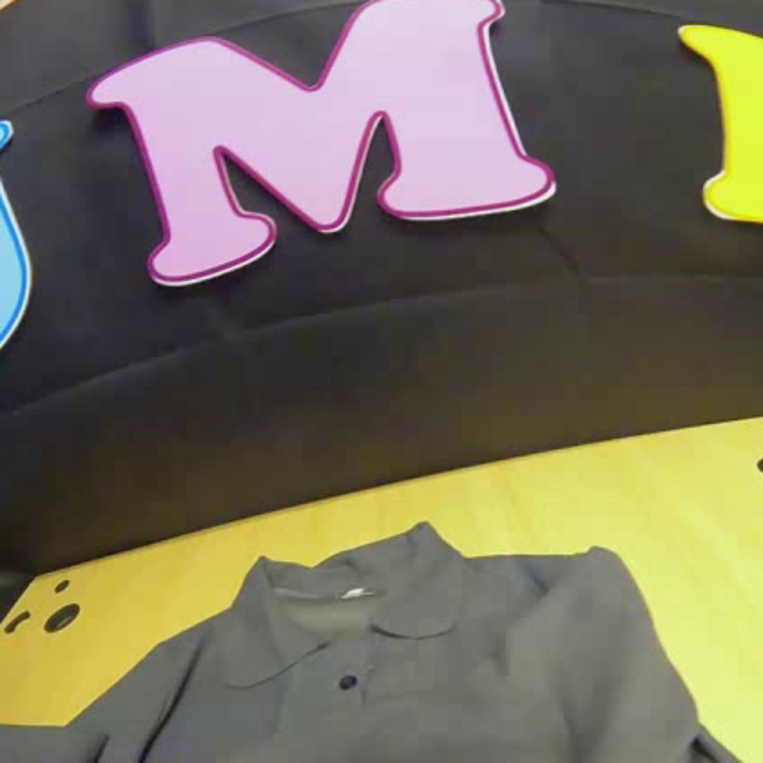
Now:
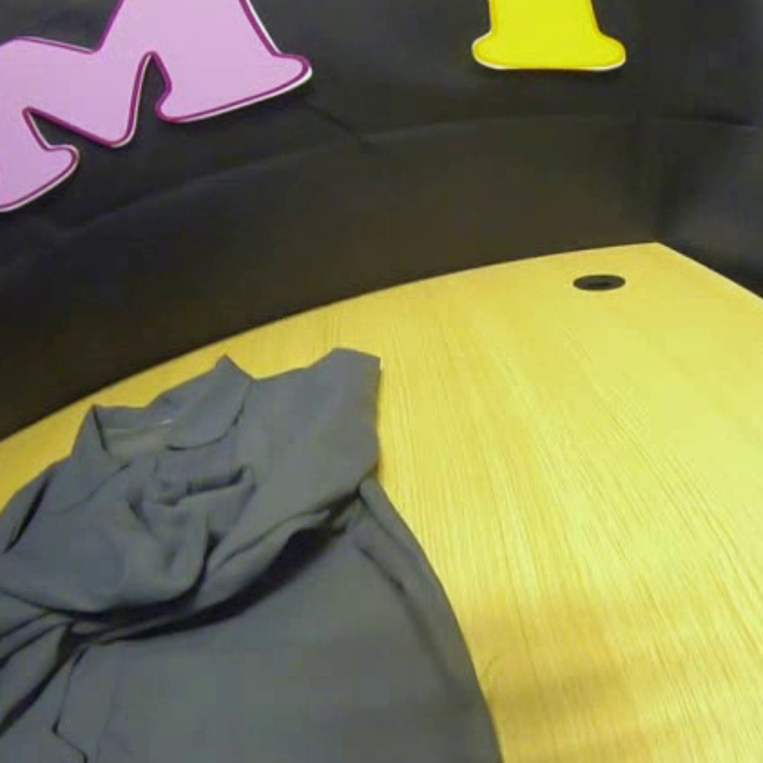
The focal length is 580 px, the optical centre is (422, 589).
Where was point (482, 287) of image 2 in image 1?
[674, 457]
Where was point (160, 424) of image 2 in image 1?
[350, 595]
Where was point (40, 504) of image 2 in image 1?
[198, 670]
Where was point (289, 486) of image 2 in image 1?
[653, 725]
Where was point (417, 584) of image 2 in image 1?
out of view
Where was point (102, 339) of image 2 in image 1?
[252, 466]
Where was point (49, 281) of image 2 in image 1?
[204, 388]
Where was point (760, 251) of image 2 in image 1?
out of view
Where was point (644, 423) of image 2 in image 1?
out of view
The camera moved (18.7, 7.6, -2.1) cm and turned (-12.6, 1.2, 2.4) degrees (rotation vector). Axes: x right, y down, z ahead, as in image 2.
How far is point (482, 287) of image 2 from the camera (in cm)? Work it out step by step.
In image 1: (674, 457)
Lens distortion: too large to triangulate
Depth by eye ≈ 54.9 cm
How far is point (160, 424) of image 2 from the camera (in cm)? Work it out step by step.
In image 1: (350, 595)
Lens distortion: too large to triangulate
Depth by eye ≈ 52.0 cm
